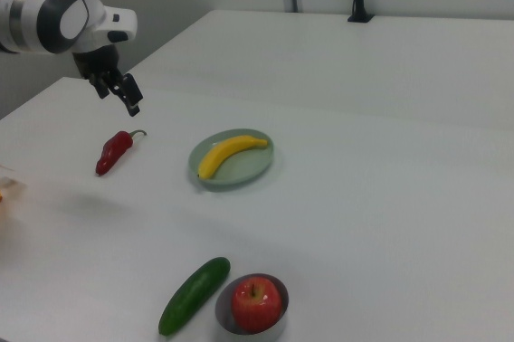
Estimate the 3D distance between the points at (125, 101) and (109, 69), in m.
0.073
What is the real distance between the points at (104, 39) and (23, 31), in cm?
15.6
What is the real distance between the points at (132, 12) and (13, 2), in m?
0.215
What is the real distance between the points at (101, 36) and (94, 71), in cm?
8.1
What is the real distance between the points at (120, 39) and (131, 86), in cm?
9.8
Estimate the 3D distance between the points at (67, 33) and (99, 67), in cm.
15.7
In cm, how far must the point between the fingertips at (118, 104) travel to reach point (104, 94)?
4.3
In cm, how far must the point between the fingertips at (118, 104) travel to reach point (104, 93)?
4.4
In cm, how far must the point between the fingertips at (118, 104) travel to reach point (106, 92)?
4.4
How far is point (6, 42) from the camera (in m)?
0.829
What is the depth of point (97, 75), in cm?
104.0
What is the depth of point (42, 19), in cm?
80.1
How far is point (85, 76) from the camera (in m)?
1.087
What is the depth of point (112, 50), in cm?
99.2
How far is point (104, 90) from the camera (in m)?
1.117
